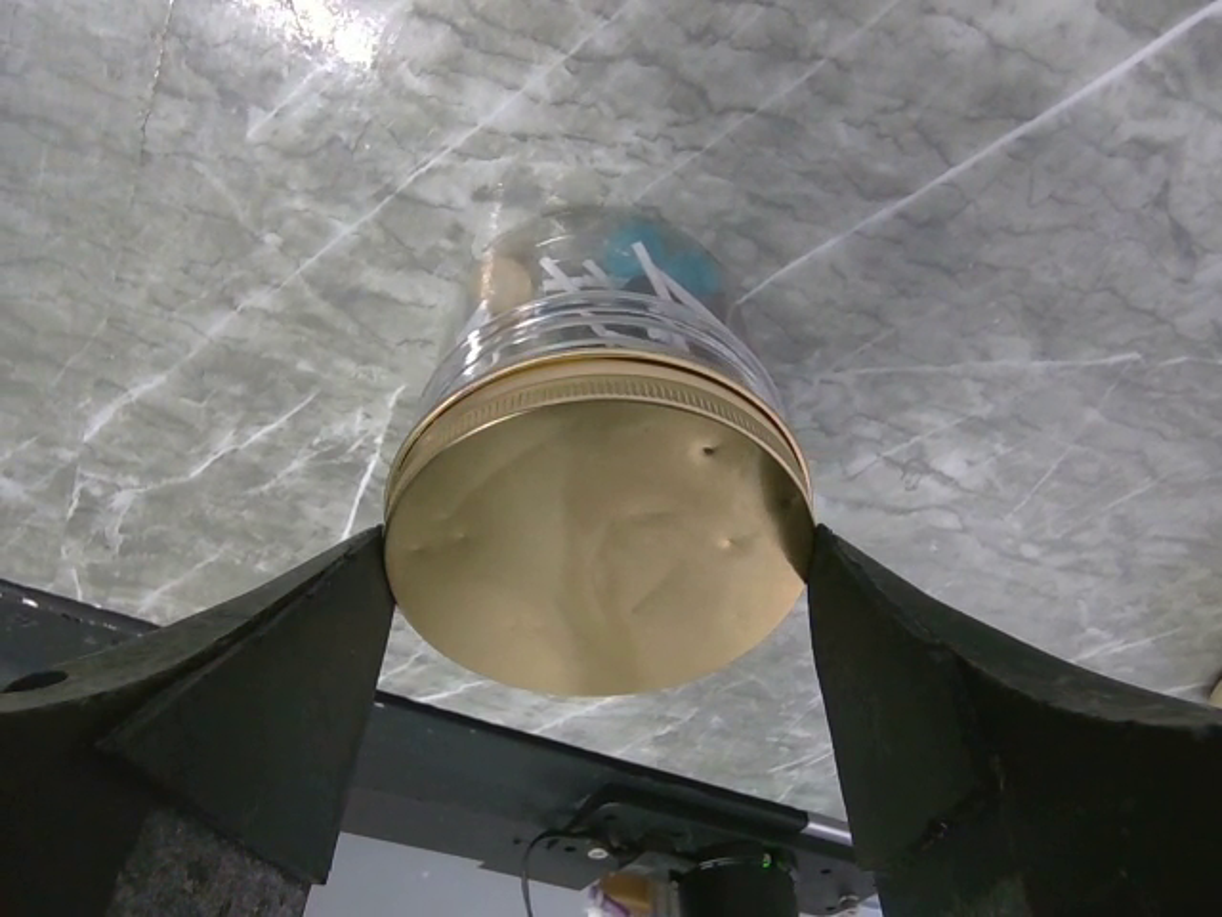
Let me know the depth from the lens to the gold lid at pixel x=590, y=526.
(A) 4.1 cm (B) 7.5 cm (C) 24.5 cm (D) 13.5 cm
D
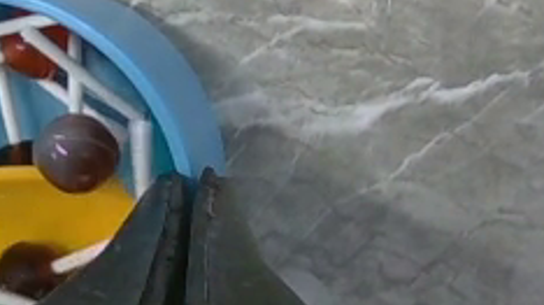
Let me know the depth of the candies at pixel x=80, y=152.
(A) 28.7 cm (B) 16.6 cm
B
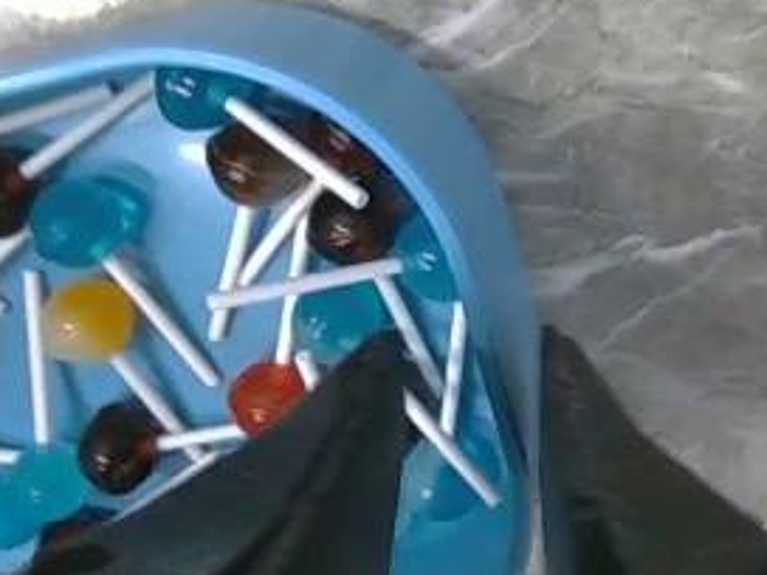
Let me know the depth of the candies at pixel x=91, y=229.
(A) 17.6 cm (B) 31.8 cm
A
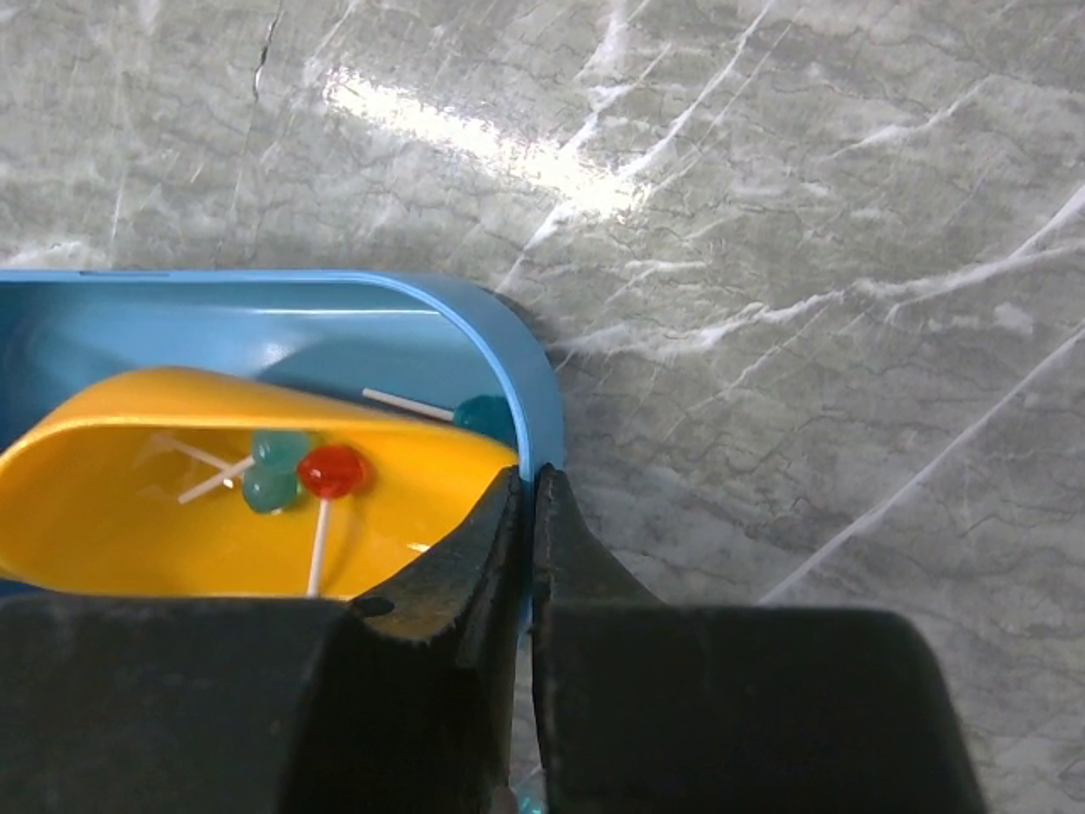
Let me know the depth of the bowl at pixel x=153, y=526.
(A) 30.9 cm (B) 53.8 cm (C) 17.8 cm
C
